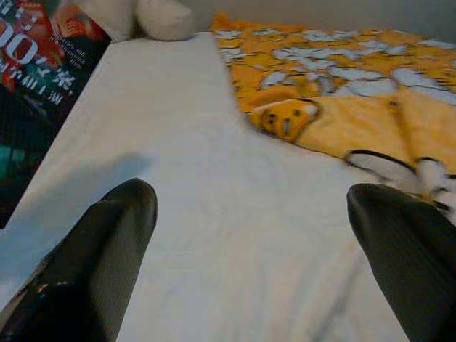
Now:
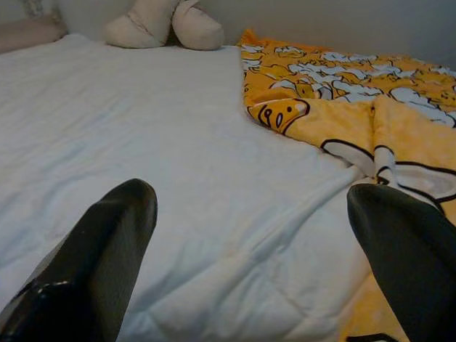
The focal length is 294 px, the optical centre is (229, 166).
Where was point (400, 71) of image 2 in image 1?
[389, 47]
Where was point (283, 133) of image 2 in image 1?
[293, 142]
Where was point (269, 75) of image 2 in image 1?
[256, 67]
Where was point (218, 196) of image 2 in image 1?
[241, 251]
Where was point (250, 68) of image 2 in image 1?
[233, 60]
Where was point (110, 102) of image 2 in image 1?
[77, 122]
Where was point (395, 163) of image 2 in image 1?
[446, 178]
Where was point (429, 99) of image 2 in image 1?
[436, 79]
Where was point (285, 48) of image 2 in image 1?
[264, 30]
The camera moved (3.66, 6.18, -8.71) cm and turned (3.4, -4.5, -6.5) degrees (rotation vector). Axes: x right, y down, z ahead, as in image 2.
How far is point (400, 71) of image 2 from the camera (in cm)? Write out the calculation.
Same point in image 1: (389, 47)
Lens distortion: small
With the camera's turn undone = (389, 47) rotated by (-3.4, 4.5, 6.5) degrees = (429, 82)
Shift in x = 429 - 400 = 29 px
Pixels from centre = 429 - 229 = 200 px
Depth = (focal length × move right - pixels from centre × move ahead) / shift = (294 × 3.66 - 200 × (-8.71)) / 29 = (1076.04 - (-1742)) / 29 = 2818.04 / 29 = 97.2 cm
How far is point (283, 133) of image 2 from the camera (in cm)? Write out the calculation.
Same point in image 1: (293, 142)
Lens distortion: small
With the camera's turn undone = (293, 142) rotated by (-3.4, 4.5, 6.5) degrees = (319, 168)
Shift in x = 319 - 283 = 36 px
Pixels from centre = 319 - 229 = 90 px
Depth = (focal length × move right - pixels from centre × move ahead) / shift = (294 × 3.66 - 90 × (-8.71)) / 36 = (1076.04 - (-783.9)) / 36 = 1859.94 / 36 = 51.7 cm
